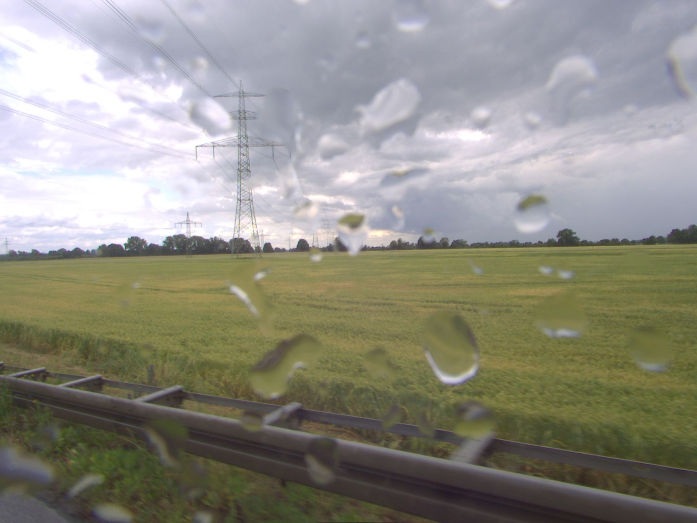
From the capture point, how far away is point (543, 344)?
423 inches

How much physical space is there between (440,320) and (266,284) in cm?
2303

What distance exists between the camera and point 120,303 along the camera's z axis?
875 inches

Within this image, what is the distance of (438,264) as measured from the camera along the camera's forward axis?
70495 millimetres

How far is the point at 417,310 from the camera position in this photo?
1802 centimetres

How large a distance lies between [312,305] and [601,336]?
12591 mm

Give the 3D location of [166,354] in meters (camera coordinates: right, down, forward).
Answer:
(-4.40, 2.15, 10.41)

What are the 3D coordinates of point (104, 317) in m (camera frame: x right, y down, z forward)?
(-9.11, 2.04, 16.17)

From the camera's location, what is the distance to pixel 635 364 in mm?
8995

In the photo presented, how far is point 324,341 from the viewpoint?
1198 cm

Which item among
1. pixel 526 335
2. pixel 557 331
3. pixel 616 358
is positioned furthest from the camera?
pixel 557 331

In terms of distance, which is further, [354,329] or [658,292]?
[658,292]

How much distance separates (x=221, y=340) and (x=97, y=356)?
3.01 m

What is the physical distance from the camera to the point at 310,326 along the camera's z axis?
14.0 m

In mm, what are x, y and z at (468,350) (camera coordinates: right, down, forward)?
(3043, 2149, 10671)

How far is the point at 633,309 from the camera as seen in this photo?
1689 cm

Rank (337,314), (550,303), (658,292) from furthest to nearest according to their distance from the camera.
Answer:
(658,292) > (550,303) > (337,314)

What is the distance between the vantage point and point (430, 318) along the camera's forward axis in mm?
15679

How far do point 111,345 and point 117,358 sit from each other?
59 cm

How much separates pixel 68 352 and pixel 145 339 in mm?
1783

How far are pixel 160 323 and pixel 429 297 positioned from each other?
12.8m

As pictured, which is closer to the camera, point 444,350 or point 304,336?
point 444,350

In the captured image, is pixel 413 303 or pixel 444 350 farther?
pixel 413 303
